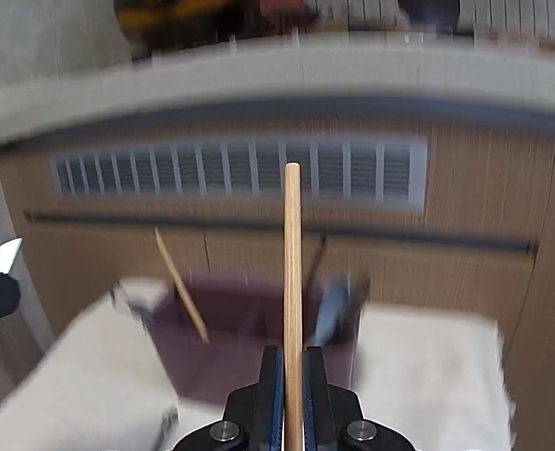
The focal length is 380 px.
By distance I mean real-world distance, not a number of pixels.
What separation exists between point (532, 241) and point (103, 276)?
2.186 feet

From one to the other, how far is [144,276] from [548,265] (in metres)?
0.587

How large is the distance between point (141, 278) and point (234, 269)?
17.9 cm

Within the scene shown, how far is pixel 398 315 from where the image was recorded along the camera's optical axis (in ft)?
1.440

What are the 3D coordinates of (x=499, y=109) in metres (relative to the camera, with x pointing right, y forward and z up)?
(0.230, 0.330, 0.128)

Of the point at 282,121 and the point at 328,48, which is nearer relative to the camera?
the point at 328,48

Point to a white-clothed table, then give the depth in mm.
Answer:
(428, 371), 344 mm

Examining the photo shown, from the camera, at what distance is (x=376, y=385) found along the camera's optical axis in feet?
1.120

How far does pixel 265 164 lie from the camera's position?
17.38 inches

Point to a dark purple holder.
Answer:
[234,328]

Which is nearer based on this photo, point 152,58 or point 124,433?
point 124,433

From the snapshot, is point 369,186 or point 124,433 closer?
point 124,433

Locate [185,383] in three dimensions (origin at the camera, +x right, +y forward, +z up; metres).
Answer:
(-0.088, 0.323, -0.147)

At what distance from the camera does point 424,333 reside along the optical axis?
1.310ft

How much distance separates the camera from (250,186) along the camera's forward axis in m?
0.459

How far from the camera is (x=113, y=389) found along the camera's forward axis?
0.357m

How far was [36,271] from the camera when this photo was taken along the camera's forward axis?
0.700 meters

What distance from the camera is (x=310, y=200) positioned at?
440 millimetres

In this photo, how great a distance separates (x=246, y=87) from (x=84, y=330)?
385 mm

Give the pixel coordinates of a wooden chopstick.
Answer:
[292, 273]
